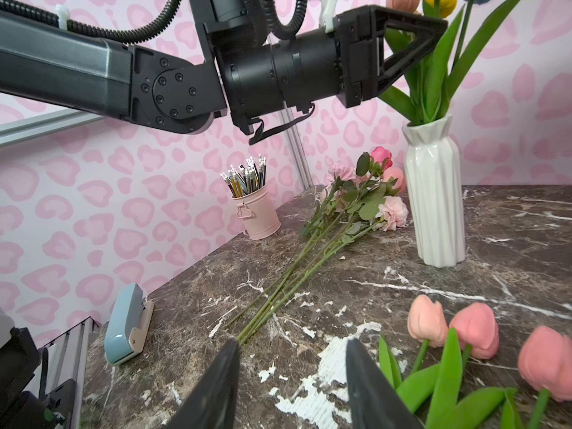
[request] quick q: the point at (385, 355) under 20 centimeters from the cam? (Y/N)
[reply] N
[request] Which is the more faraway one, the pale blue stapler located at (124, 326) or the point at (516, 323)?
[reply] The pale blue stapler located at (124, 326)
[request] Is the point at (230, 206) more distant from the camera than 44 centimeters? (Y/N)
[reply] Y
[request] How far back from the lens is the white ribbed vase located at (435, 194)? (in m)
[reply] 0.287 meters
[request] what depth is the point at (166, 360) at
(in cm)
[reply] 36.5 centimeters
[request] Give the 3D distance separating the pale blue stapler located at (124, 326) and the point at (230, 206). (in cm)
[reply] 42.8 centimeters
